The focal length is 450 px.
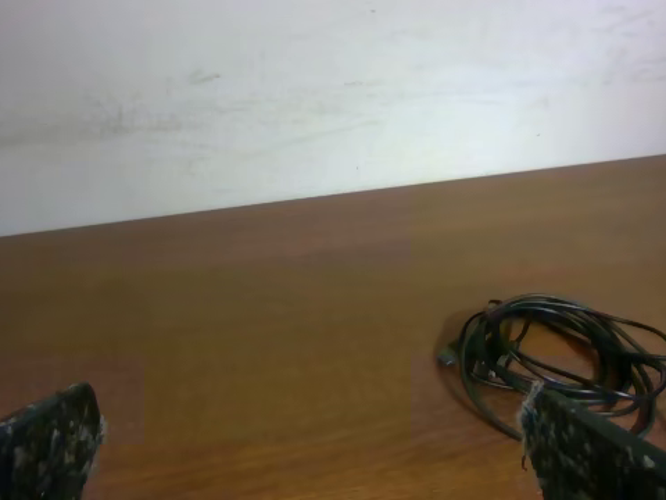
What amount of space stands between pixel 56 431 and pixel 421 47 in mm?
592

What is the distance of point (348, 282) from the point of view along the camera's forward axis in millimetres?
446

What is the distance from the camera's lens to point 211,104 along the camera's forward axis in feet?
1.840

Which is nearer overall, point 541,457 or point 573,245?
point 541,457

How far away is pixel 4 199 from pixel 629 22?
2.791ft

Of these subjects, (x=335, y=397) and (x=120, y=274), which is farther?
(x=120, y=274)

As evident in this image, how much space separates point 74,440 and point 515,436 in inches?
10.64

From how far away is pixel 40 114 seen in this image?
1.751 feet

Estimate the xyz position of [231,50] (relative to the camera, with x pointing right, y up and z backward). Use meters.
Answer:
(-0.122, 0.238, -0.535)

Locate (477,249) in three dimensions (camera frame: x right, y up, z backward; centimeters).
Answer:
(15.5, 0.1, -48.5)

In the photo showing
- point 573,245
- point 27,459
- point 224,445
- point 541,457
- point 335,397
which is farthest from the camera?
point 573,245

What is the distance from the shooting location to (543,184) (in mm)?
628

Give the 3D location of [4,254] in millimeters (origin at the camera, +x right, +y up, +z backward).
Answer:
(-405, -6, -543)

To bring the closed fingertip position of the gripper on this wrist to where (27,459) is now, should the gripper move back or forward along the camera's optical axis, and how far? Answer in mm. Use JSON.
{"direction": "back", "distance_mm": 25}

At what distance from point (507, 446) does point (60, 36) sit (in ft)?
1.952

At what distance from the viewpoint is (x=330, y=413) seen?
12.09 inches

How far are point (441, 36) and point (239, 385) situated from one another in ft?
1.584

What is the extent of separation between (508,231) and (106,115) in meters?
0.502

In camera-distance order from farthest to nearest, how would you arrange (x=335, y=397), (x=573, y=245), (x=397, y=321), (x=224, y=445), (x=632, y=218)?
(x=632, y=218), (x=573, y=245), (x=397, y=321), (x=335, y=397), (x=224, y=445)

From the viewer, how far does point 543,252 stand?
0.474 metres

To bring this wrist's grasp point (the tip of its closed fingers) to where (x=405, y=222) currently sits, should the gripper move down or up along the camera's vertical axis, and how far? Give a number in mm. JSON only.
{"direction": "up", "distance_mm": 67}

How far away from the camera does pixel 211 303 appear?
429 mm

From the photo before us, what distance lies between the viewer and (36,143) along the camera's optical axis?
21.57 inches

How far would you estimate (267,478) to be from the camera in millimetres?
267

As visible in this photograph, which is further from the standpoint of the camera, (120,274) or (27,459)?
(120,274)

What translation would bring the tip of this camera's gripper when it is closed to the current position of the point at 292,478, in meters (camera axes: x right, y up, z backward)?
(-0.021, -0.102, -0.171)

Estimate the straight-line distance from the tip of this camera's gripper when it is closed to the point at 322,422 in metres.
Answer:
0.221
